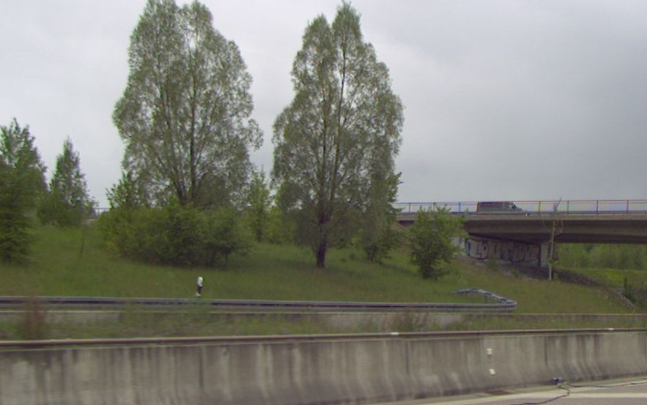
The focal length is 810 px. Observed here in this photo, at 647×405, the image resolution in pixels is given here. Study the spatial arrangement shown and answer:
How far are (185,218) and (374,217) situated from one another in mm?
10959

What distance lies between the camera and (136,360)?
875 centimetres

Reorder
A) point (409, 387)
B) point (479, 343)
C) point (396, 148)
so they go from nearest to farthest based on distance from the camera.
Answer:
point (409, 387) < point (479, 343) < point (396, 148)

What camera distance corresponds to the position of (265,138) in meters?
46.7

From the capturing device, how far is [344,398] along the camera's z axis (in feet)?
34.4

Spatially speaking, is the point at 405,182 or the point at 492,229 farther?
the point at 492,229

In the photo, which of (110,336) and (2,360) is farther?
(110,336)

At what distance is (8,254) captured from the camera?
3254 cm

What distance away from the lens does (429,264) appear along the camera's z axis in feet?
190

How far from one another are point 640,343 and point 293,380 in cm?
896

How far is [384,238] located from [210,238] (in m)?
20.0

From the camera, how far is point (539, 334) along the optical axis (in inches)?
558

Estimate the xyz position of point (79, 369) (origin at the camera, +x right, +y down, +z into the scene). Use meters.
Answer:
(-2.54, 1.67, 8.33)

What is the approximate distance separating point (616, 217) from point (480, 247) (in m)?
13.8

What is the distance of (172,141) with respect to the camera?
42.6 meters

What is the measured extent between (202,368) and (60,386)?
1.69 metres

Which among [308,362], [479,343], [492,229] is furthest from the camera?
[492,229]

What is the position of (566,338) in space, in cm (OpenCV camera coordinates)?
(435, 232, 1428)

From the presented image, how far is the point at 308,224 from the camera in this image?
4514cm

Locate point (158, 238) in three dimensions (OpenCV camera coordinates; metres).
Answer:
(-7.79, 1.66, 38.60)

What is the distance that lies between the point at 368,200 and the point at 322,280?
5432mm

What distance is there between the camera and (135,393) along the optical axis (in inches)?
341

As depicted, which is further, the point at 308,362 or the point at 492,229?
the point at 492,229
